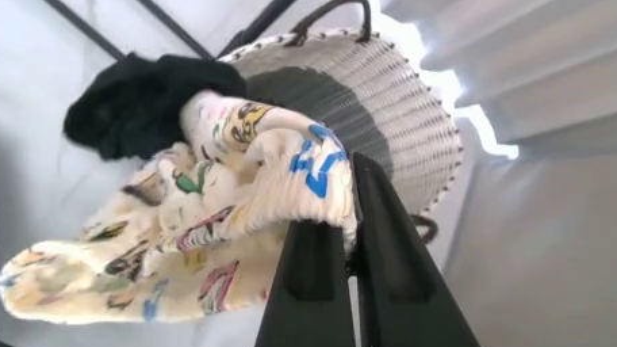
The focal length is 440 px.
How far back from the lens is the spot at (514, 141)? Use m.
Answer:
~1.49 meters.
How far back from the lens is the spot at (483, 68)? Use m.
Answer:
~1.39 meters.
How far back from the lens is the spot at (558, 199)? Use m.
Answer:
~1.23 meters.
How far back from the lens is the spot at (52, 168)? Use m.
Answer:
~0.82 meters.
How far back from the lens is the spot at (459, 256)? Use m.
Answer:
~1.33 meters.
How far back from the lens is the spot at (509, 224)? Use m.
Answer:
~1.28 meters.
